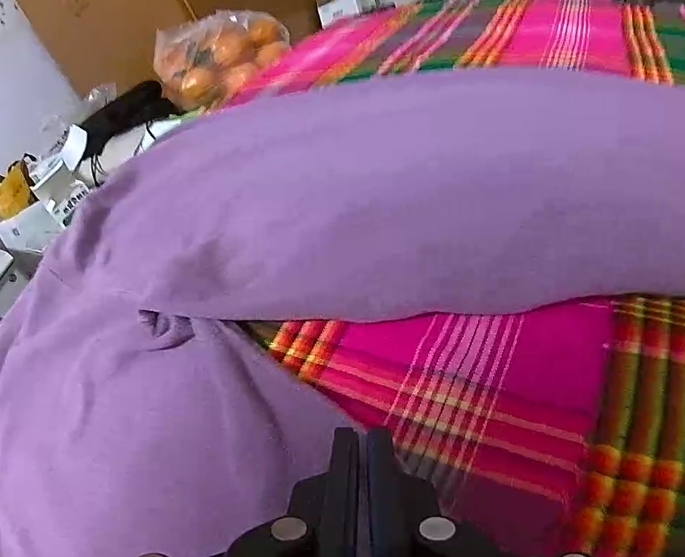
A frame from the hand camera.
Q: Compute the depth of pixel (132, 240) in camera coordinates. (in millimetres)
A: Around 306 mm.
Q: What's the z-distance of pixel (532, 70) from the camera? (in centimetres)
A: Around 26.1 cm.
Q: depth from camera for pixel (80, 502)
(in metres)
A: Around 0.164 m.
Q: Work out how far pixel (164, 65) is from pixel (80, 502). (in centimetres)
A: Around 86.8 cm.
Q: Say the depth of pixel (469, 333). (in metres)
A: Around 0.153 m.
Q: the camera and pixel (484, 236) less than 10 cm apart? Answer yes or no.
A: No.
